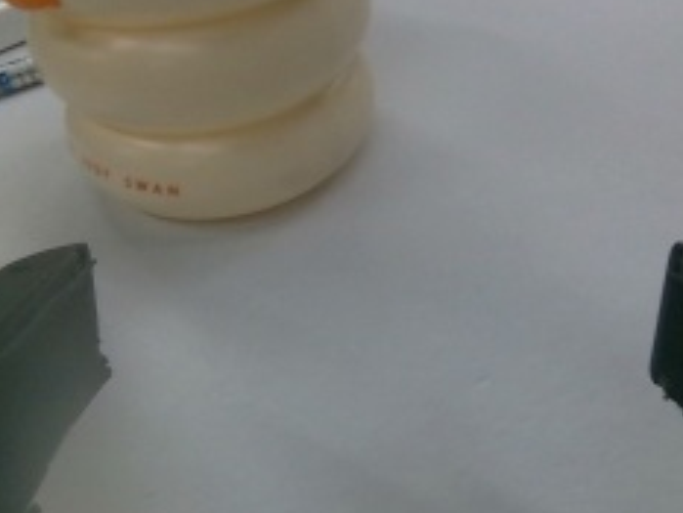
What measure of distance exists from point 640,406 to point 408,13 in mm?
204

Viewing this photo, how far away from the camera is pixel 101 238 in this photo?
195mm

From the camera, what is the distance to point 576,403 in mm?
148

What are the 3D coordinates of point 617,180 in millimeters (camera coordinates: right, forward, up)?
(85, 199, 24)

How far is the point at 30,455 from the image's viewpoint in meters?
0.074

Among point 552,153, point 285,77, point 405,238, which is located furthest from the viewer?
point 552,153

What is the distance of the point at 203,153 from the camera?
0.564 feet

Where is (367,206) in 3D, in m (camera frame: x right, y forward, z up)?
(0.008, 0.198, 0.016)

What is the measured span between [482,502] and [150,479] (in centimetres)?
7.1

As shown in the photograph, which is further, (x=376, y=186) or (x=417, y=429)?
(x=376, y=186)

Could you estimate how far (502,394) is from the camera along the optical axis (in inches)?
5.92

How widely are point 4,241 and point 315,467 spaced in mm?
126

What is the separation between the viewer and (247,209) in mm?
187

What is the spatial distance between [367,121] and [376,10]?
0.110m

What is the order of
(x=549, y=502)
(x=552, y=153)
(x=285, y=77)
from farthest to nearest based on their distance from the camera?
(x=552, y=153)
(x=285, y=77)
(x=549, y=502)

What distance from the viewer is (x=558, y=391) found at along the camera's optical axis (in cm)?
15.0

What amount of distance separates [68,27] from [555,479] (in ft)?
0.505

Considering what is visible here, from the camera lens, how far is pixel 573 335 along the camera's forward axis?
6.31 inches

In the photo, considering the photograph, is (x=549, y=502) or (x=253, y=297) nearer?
(x=549, y=502)

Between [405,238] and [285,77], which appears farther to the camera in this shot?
[405,238]

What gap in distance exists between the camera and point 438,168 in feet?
0.684

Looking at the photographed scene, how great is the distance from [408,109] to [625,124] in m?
0.074

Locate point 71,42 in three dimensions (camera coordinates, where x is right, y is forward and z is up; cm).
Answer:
(-6.7, 15.4, 5.4)
